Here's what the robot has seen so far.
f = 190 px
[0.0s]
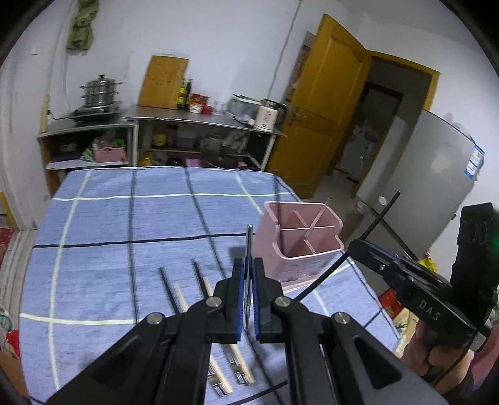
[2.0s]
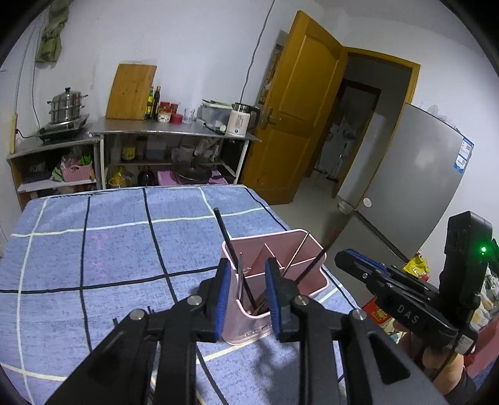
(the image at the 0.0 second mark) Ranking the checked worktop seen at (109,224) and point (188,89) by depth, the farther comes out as point (188,89).
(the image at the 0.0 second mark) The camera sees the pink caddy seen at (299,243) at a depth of 0.3 metres.
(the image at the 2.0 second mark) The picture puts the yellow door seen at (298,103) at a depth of 1.4 metres.
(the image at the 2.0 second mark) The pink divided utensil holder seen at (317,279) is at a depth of 0.3 metres.
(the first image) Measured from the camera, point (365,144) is 3.3 metres away.
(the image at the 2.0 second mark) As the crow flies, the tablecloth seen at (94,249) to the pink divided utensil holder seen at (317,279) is 0.4 metres.
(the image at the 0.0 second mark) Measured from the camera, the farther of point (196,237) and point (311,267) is point (196,237).
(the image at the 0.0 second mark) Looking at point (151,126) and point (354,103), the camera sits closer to point (151,126).
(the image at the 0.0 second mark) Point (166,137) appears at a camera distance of 1.4 metres.
